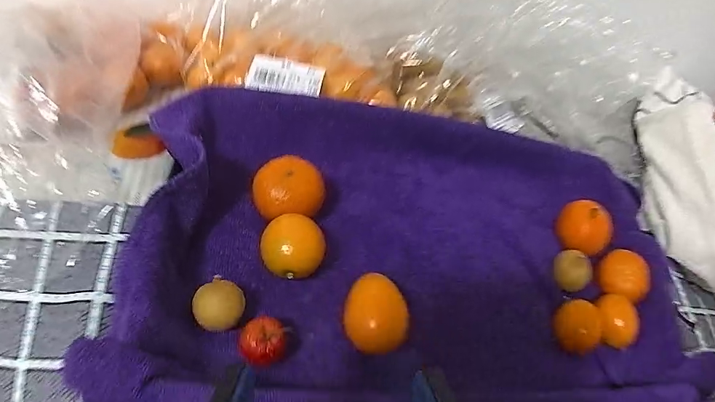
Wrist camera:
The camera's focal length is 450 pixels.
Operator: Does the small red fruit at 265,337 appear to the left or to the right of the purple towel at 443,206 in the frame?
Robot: Left
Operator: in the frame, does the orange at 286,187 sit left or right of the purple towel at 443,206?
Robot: Left
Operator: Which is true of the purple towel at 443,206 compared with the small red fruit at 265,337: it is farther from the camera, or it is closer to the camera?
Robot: Farther
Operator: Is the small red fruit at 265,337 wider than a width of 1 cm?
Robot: Yes
